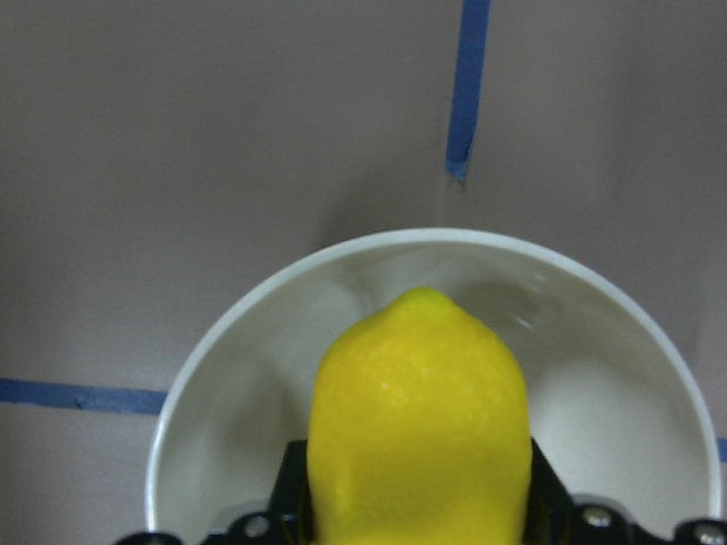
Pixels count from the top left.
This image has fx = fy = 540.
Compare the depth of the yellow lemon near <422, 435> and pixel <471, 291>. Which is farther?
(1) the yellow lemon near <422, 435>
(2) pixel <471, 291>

(2)

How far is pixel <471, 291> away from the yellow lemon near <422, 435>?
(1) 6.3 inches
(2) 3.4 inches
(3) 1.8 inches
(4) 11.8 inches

(2)

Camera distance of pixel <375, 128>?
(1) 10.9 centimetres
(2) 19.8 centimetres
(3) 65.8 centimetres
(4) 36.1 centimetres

(2)

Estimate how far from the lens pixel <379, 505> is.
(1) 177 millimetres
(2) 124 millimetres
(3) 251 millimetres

(2)

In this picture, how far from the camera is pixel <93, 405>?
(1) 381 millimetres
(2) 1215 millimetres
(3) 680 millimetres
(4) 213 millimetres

(4)

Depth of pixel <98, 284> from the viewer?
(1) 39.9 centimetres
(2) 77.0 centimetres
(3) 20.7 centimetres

(3)

